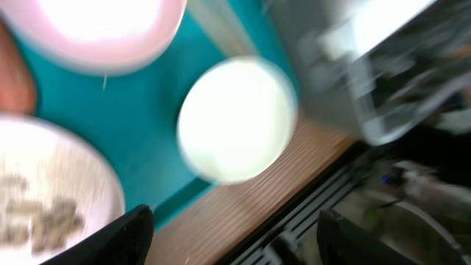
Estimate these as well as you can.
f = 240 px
Q1. What's the remaining forward stroke to the white bowl seen at (x=238, y=117), in cm? Just the number.
A1. 15.6

Q2. Left/right offset of the white bowl seen at (x=238, y=117) with respect to the end effector, in cm?
A2. right: 0.3

